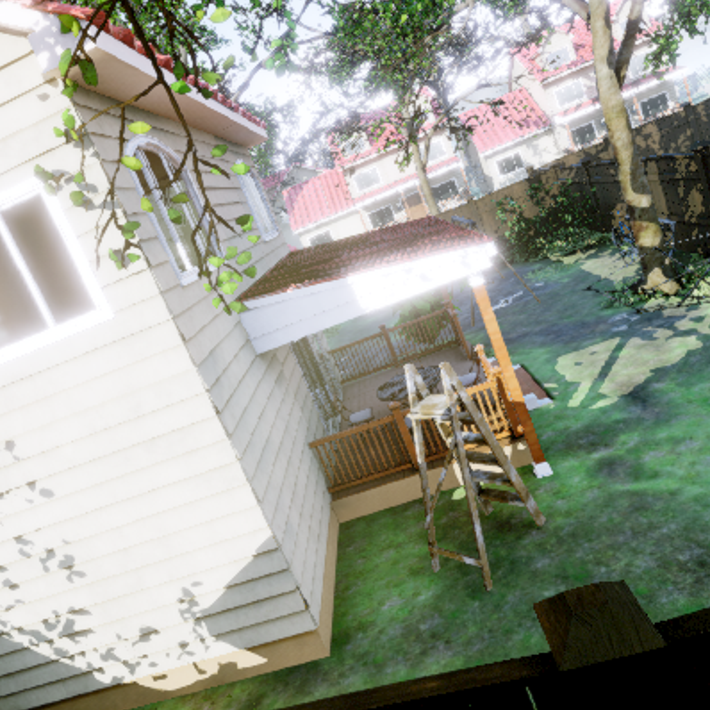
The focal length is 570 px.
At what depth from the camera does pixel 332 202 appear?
44.1 m

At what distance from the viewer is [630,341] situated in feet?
35.0

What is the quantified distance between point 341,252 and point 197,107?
3.49 m

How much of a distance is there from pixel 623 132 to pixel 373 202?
32.6 m

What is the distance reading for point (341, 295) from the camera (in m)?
7.05

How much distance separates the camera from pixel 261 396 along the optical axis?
22.4ft

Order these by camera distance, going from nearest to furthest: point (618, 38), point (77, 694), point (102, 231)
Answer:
point (102, 231), point (77, 694), point (618, 38)

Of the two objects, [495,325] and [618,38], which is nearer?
[495,325]

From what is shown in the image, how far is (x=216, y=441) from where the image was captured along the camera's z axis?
5424mm

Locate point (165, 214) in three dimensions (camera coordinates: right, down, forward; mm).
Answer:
(-2055, -1509, 5912)

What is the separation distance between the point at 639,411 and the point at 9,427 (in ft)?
26.1

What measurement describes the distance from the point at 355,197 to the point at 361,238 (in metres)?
32.8

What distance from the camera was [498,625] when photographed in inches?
226

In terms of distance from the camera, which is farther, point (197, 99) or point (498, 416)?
point (498, 416)

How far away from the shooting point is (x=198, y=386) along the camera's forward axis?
525 cm

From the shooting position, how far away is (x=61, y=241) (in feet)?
25.8

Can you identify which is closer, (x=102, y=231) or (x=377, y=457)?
(x=102, y=231)

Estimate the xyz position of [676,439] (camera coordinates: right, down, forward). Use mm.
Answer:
(3930, 1027, 7507)

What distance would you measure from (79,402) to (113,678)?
323 cm

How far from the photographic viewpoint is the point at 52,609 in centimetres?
598

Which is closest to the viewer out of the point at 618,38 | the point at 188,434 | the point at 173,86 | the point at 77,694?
the point at 173,86

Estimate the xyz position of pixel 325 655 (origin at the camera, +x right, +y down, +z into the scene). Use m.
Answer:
(-0.34, 3.13, 6.10)

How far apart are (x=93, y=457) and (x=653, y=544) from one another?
5.60 m
